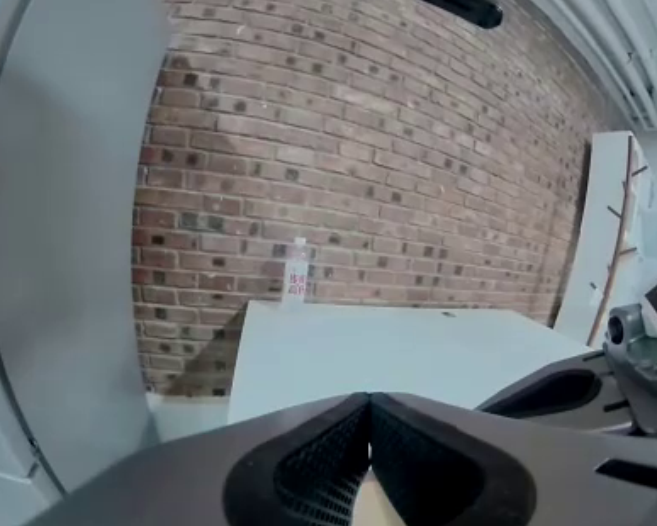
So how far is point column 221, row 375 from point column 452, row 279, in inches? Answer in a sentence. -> Between point column 221, row 375 and point column 452, row 279, the distance is 37.3in.
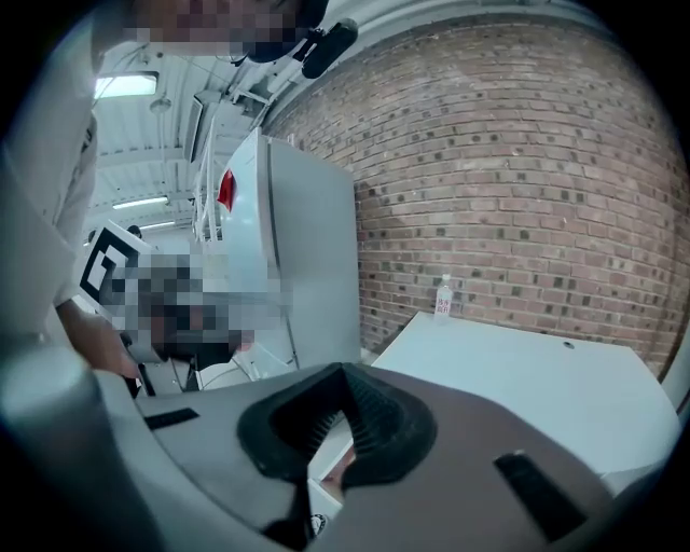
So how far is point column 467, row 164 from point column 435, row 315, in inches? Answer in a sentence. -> Between point column 467, row 164 and point column 435, row 315, the distance is 25.9in.
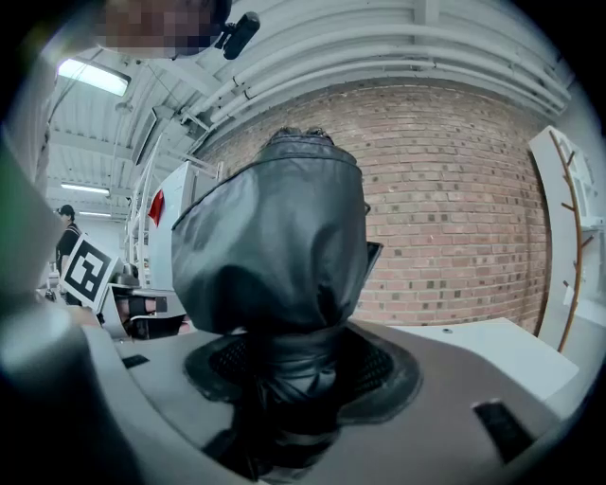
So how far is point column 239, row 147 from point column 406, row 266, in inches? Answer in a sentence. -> Between point column 239, row 147 and point column 406, row 266, the distance is 62.7in.
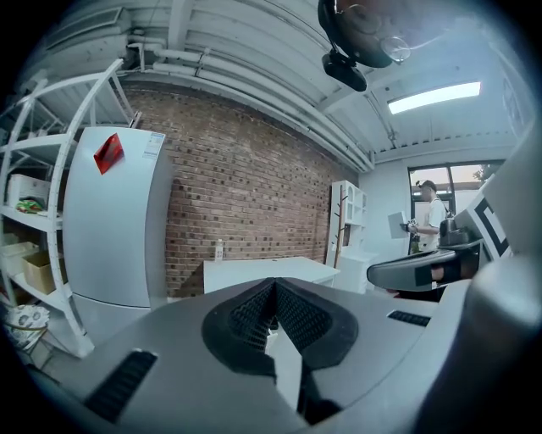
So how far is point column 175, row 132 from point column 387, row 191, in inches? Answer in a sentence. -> Between point column 175, row 132 and point column 387, row 191, the distance is 138.5in.
